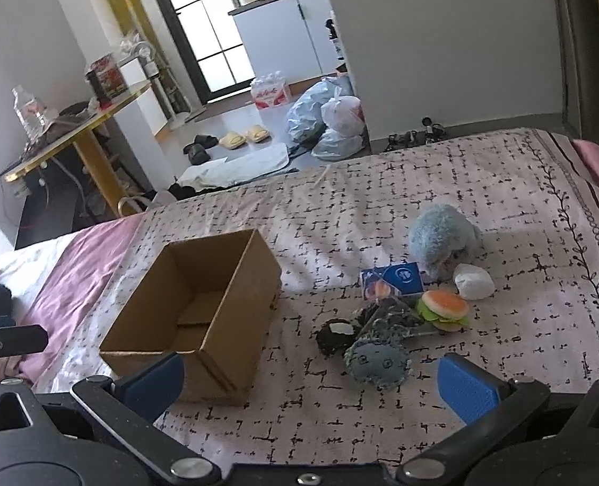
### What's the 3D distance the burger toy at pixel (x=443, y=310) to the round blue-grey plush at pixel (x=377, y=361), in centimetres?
9 centimetres.

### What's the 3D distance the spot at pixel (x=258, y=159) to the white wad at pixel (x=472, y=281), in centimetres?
178 centimetres.

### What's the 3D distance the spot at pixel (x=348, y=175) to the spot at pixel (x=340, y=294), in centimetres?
30 centimetres.

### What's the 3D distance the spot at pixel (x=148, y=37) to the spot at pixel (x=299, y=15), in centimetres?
147 centimetres.

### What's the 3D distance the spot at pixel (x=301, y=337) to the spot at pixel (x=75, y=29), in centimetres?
190 centimetres.

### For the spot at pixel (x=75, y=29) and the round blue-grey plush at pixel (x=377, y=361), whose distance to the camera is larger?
The spot at pixel (x=75, y=29).

